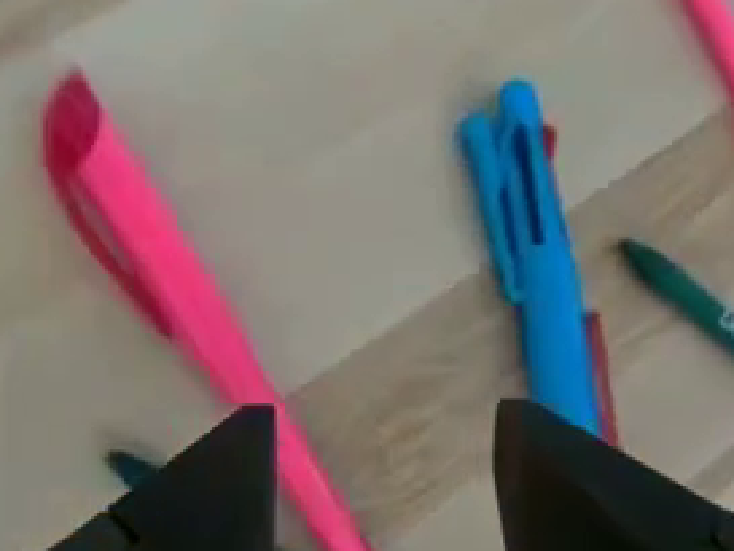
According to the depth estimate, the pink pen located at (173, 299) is one hundred seventy millimetres from the camera.
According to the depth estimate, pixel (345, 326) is one hundred ninety-five millimetres from the camera.
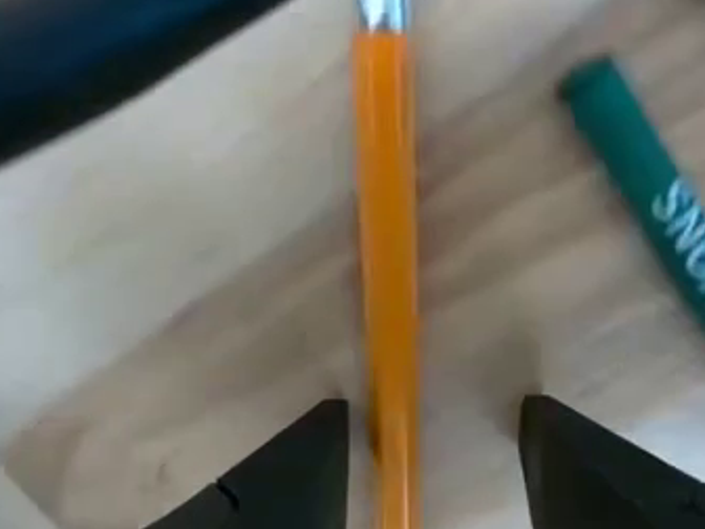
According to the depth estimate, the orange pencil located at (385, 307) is ninety-eight millimetres from the camera.
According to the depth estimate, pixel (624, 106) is eighty-seven millimetres from the camera.
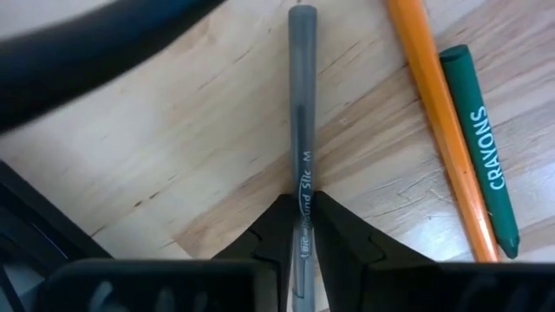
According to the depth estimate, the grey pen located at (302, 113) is eighty-five millimetres from the camera.
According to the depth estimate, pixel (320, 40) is eighty millimetres from the camera.
